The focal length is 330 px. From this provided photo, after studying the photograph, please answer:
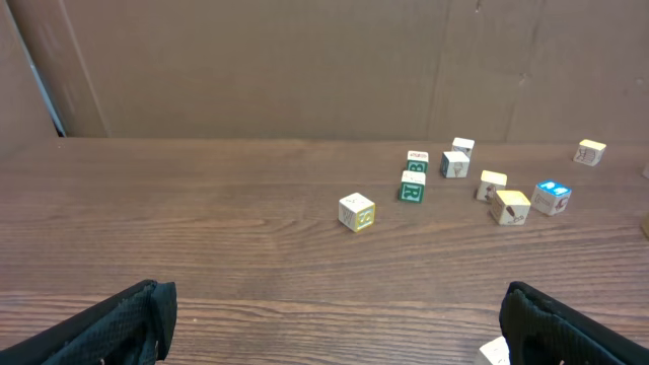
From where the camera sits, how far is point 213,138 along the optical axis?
0.65 meters

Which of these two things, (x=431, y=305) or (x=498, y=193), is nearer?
(x=431, y=305)

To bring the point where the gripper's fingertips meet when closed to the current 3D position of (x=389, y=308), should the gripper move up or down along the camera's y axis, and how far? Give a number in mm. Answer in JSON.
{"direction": "down", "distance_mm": 77}

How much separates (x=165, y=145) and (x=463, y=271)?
539 millimetres

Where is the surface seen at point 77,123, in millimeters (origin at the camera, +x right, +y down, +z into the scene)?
(-509, -123, 668)

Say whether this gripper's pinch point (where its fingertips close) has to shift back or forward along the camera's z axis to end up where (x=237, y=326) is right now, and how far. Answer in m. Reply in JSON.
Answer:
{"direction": "forward", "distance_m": 0.180}

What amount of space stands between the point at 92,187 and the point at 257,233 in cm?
28.4

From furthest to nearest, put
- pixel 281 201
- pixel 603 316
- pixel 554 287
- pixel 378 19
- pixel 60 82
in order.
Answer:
pixel 60 82 → pixel 378 19 → pixel 281 201 → pixel 554 287 → pixel 603 316

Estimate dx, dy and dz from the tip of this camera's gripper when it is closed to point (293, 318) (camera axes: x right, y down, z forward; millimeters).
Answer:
(-27, 83, 186)

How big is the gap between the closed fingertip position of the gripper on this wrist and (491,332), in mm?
238

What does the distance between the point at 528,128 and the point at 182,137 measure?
0.66 metres

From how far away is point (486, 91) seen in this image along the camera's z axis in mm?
566

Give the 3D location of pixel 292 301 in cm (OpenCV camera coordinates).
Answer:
(-3.0, 10.7, 29.8)

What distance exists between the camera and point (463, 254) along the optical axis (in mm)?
348

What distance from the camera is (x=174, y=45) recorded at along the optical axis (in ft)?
1.87

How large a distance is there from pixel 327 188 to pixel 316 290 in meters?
0.18

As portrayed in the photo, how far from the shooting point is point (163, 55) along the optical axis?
58.1 cm

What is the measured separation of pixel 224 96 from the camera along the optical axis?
1.998 feet

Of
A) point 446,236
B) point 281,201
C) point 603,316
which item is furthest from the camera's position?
point 281,201

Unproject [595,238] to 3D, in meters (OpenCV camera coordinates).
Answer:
(0.307, 0.063, 0.370)

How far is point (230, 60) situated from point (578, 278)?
0.58 m

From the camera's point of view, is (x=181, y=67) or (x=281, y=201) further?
(x=181, y=67)

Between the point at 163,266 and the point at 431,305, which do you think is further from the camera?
the point at 163,266

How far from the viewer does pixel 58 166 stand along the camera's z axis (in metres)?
0.54

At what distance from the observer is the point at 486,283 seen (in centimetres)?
31.5

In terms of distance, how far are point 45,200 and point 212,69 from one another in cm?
32.2

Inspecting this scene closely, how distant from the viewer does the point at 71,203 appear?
44.1cm
